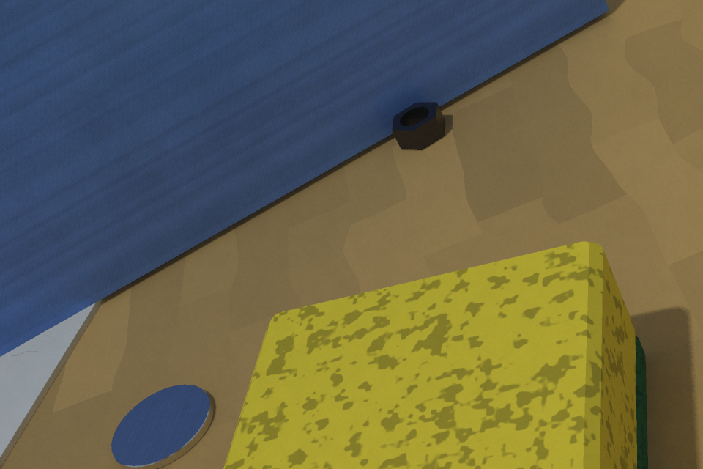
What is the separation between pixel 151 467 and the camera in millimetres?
297

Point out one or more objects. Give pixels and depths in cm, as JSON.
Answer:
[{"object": "nut", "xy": [419, 126], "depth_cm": 35.6}]

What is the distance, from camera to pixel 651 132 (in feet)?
1.052

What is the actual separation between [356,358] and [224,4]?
0.128 metres

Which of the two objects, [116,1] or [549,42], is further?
[549,42]

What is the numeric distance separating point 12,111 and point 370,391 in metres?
0.144

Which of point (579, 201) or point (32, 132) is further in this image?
point (32, 132)

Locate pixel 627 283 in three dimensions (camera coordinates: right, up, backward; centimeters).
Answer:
(5.8, -1.0, -28.0)

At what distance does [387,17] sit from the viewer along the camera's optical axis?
0.354 meters

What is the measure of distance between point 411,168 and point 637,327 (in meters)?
0.102

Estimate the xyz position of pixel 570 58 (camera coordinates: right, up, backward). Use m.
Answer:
(0.060, 0.049, -0.365)

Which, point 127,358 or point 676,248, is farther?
point 127,358

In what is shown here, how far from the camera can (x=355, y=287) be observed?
0.321m

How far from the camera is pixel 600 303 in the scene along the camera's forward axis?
23.3 cm

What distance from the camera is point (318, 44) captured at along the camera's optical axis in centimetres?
35.2

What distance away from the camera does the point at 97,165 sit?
1.139 ft

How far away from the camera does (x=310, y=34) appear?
35.0 centimetres
